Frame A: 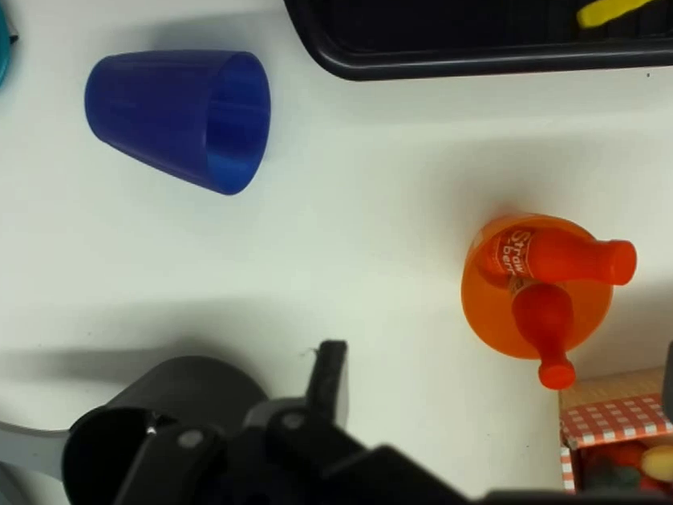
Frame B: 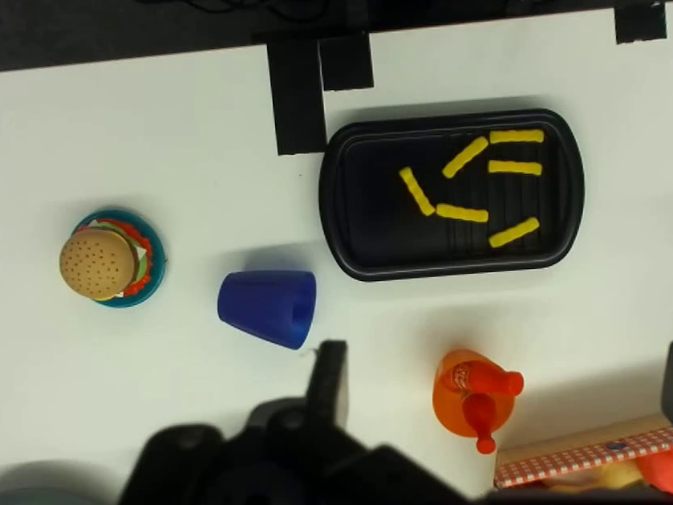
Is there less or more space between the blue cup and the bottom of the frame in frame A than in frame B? more
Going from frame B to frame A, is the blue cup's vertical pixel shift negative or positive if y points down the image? negative
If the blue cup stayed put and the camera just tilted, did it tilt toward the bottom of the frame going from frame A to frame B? no
